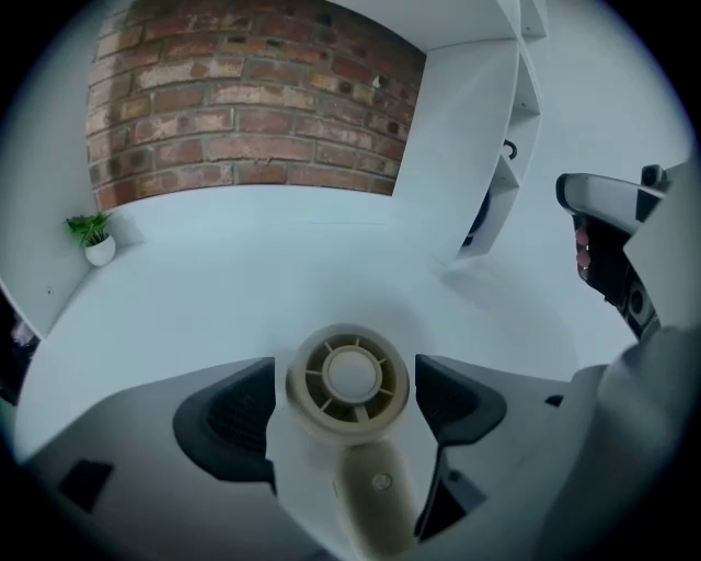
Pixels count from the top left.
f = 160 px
Can you tell how far the small cream hand fan at x=347, y=379 is from the camera?
79 millimetres

Can you tell how far pixel x=398, y=128 is from the camera?
397 millimetres

Can you tell how far pixel x=271, y=212 is from the camera?
316 millimetres

